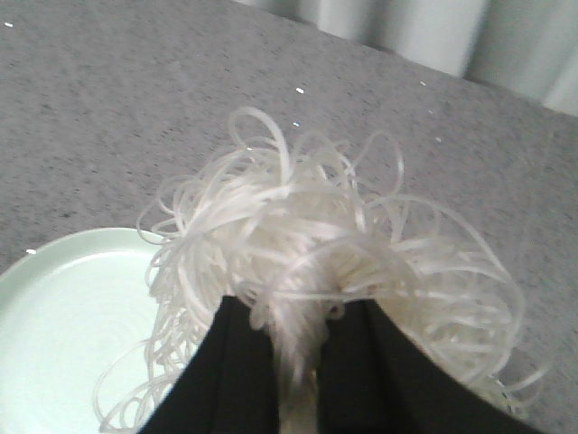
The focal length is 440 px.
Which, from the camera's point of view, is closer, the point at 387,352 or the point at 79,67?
the point at 387,352

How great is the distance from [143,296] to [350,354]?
27.1 centimetres

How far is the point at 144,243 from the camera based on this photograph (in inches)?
13.68

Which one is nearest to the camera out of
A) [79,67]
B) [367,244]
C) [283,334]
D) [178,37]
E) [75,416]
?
[283,334]

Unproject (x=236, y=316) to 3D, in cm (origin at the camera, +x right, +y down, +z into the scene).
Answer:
(-1.1, 2.5, 10.1)

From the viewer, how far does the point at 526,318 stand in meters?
0.34

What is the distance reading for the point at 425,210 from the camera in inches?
15.46

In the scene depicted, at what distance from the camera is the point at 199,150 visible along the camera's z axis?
16.60 inches

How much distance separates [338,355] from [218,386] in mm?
24

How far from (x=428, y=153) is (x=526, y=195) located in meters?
0.09

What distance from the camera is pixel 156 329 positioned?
20.8 cm

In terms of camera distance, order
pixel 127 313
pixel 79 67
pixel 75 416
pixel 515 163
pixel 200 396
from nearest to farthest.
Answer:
1. pixel 200 396
2. pixel 75 416
3. pixel 127 313
4. pixel 515 163
5. pixel 79 67

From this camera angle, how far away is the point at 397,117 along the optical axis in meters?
0.45

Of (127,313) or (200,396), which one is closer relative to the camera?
(200,396)

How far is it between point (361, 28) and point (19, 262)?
0.42 meters

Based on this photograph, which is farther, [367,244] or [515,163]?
[515,163]

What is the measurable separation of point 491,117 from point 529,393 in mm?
265

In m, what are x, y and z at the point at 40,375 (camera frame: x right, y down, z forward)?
(-0.160, 0.110, 0.292)

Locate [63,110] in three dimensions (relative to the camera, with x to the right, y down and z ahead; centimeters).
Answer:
(-22.0, -9.5, 44.4)

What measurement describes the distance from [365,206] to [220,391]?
87mm

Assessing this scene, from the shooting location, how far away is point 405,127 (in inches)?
17.52

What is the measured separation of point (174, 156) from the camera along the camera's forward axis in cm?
41.7

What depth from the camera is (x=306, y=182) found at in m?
0.14
